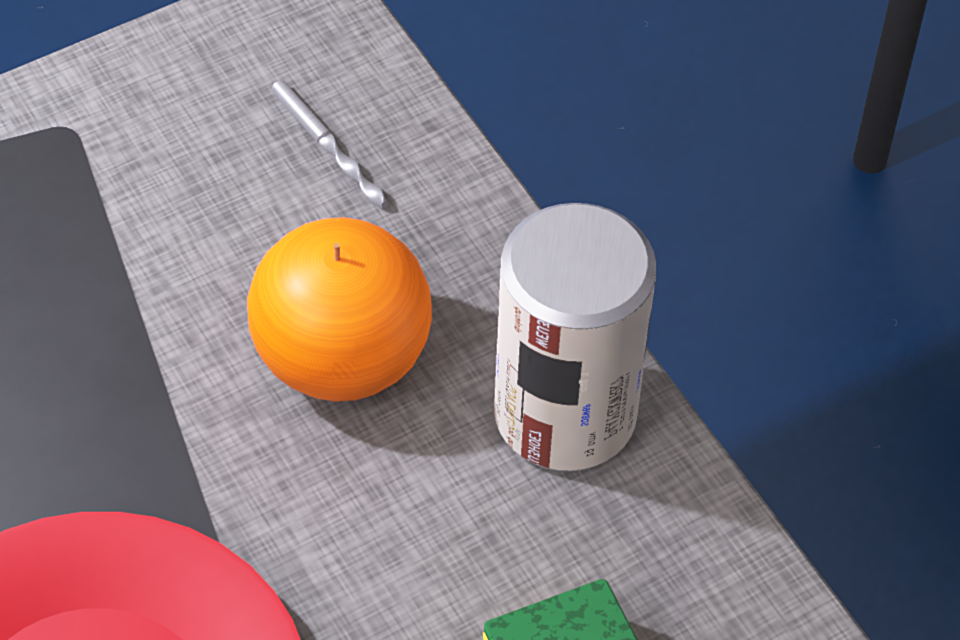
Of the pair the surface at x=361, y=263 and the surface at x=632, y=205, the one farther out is the surface at x=632, y=205.
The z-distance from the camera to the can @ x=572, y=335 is 1035 mm.
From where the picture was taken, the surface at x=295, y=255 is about 1103 mm away.
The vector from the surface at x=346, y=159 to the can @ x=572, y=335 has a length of 231 mm.
